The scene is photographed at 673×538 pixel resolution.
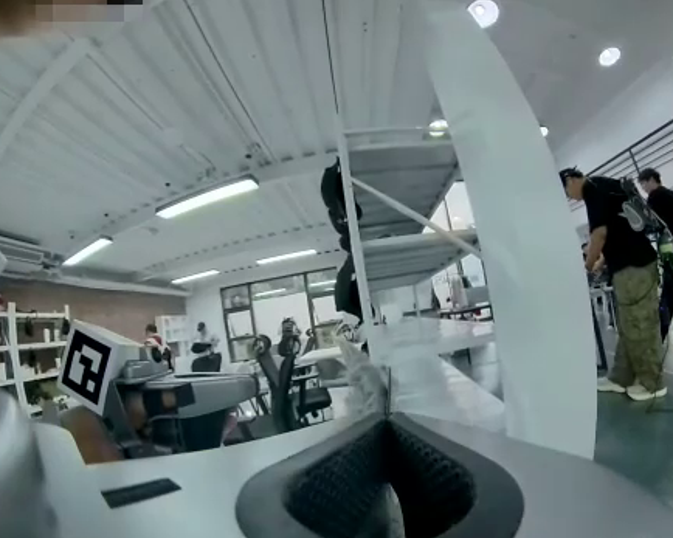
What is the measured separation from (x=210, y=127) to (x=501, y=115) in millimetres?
2309

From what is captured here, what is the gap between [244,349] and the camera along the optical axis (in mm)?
5220

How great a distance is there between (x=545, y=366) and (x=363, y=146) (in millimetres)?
1051

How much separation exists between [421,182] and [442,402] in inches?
50.52

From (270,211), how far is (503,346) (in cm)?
361.4

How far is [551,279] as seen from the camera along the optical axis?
49.3 cm

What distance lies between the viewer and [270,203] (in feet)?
11.358

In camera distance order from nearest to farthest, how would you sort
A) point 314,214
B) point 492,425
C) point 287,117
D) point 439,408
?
1. point 492,425
2. point 439,408
3. point 287,117
4. point 314,214

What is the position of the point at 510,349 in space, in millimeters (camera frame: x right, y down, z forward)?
(546, 252, 580)

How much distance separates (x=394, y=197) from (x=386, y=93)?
3.477 ft

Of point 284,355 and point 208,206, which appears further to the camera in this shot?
point 208,206

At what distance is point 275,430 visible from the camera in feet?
5.020

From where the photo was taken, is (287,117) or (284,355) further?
(287,117)

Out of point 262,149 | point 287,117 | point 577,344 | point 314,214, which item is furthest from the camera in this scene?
point 314,214

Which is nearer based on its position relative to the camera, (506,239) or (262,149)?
(506,239)

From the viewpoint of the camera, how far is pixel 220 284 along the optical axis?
215.70 inches

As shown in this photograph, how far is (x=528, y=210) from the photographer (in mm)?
537

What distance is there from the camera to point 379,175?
3.881 feet

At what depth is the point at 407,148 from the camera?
37.85 inches

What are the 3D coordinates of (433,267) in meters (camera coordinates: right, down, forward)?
(0.701, -0.021, 1.614)

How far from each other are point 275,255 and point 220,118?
2.906 meters

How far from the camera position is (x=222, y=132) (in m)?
2.064

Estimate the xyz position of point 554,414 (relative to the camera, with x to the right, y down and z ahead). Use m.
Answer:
(0.631, 0.433, 0.422)
